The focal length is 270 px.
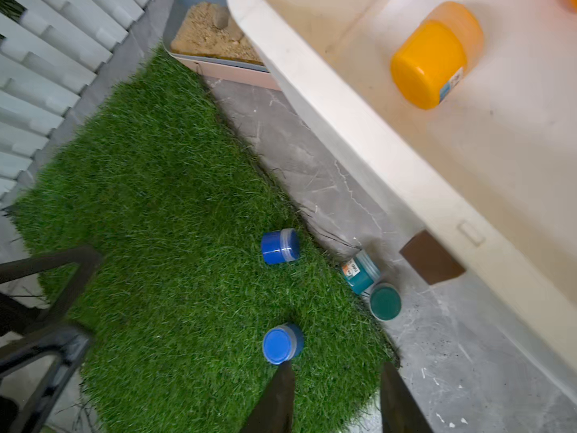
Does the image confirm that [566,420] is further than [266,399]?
Yes

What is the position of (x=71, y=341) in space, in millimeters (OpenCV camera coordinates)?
(-104, 58, 150)

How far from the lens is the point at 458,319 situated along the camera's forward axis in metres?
0.27

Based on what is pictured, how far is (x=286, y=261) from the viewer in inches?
11.83

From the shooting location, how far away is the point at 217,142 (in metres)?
0.36

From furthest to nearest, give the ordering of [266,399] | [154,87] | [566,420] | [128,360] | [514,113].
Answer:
[154,87]
[128,360]
[566,420]
[514,113]
[266,399]

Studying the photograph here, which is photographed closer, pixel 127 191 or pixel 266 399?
pixel 266 399

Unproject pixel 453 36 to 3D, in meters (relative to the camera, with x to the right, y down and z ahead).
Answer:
(0.087, -0.088, 0.131)

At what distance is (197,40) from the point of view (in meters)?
0.36

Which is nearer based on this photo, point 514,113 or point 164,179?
point 514,113

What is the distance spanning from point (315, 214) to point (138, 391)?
0.29 metres

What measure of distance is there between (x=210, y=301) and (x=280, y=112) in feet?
0.77

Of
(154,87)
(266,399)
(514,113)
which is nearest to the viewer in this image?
(266,399)

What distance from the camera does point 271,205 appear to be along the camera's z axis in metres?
0.33

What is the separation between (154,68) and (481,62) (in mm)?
404

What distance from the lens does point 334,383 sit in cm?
28.5

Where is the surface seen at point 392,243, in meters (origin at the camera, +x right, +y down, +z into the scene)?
(0.122, 0.029, 0.296)

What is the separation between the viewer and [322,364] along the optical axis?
0.29 metres

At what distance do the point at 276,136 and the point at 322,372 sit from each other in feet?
0.87

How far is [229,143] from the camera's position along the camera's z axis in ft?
1.19

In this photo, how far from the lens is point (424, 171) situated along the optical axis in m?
0.09

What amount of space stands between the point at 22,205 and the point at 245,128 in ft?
1.08

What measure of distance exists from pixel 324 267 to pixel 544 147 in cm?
22.2
